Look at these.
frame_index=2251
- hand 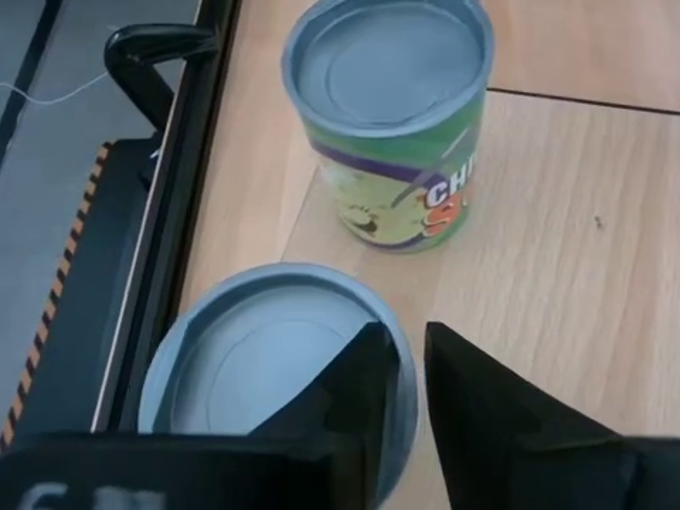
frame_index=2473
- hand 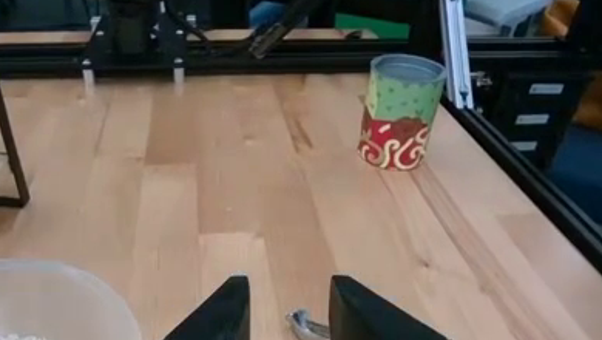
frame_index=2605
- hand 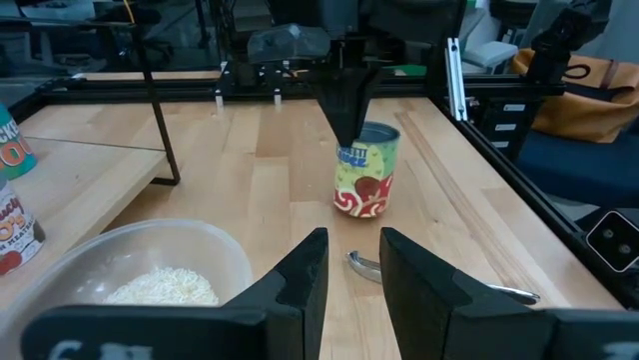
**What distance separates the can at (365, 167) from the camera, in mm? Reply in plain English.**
The distance between the lens and the can at (365, 167) is 308 millimeters.

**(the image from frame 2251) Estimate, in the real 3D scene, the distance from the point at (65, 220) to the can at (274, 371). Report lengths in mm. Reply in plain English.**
The actual distance between the point at (65, 220) and the can at (274, 371) is close to 1475 millimeters.

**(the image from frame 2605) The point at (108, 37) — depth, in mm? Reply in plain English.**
The range from the camera to the point at (108, 37) is 1937 millimeters.

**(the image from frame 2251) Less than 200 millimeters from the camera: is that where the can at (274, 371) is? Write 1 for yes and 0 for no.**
1

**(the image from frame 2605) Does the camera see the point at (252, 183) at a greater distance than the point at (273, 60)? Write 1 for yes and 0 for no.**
1

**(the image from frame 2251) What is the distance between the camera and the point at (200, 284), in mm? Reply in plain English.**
The camera's distance to the point at (200, 284) comes out to 257 millimeters.

